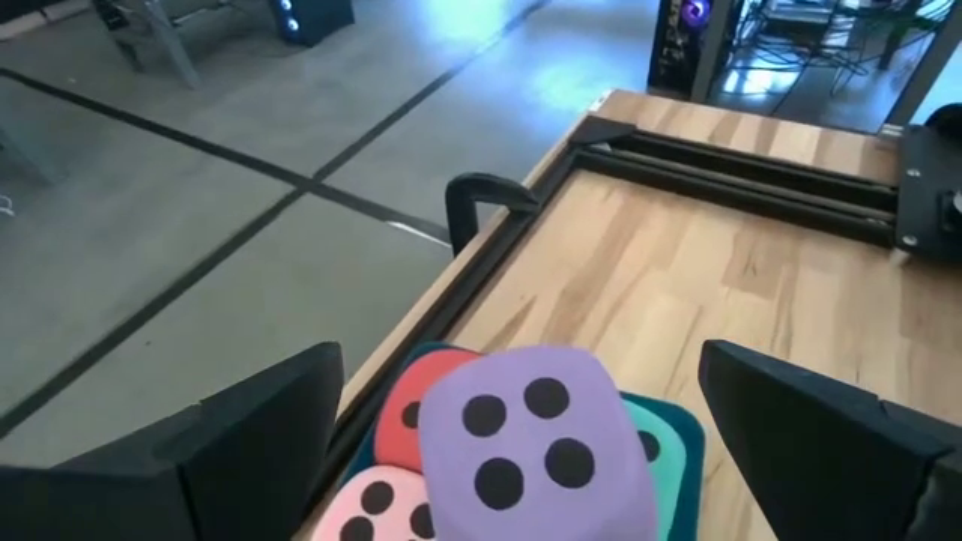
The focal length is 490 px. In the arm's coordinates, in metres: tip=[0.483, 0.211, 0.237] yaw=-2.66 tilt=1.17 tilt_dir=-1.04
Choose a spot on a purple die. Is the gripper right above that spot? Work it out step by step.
Purple die: at (532, 451)
Where the gripper would land: (540, 501)
Offset right in the picture ≈ -0.001 m
Offset up in the picture ≈ 0.017 m
Picture right, in the arm's axes = (cos(yaw), sin(yaw)) = (cos(-2.66), sin(-2.66)) = (-0.886, -0.463)
Picture up, in the arm's axes = (-sin(yaw), cos(yaw)) = (0.463, -0.886)
Move = offset right × picture right + offset up × picture up = -0.001 × (-0.886, -0.463) + 0.017 × (0.463, -0.886) = (0.009, -0.015) m
Goal = tip + move = (0.483, 0.211) + (0.009, -0.015) = (0.492, 0.196) m
Length of the move = √(0.009² + (-0.015)²) = 0.017 m
Lined up (within 0.02 m)? 0.017 < 0.02, so yes
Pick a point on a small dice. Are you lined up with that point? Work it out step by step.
Small dice: at (396, 430)
Where the gripper would land: (540, 501)
Offset right in the picture ≈ -0.077 m
Offset up in the picture ≈ 0.072 m
Picture right, in the arm's axes = (cos(yaw), sin(yaw)) = (cos(-2.66), sin(-2.66)) = (-0.886, -0.463)
Picture up, in the arm's axes = (-sin(yaw), cos(yaw)) = (0.463, -0.886)
Move = offset right × picture right + offset up × picture up = -0.077 × (-0.886, -0.463) + 0.072 × (0.463, -0.886) = (0.102, -0.028) m
Goal = tip + move = (0.483, 0.211) + (0.102, -0.028) = (0.585, 0.183) m
Length of the move = √(0.102² + (-0.028)²) = 0.106 m
Lined up (within 0.02 m)? 0.106 ≥ 0.02, so no
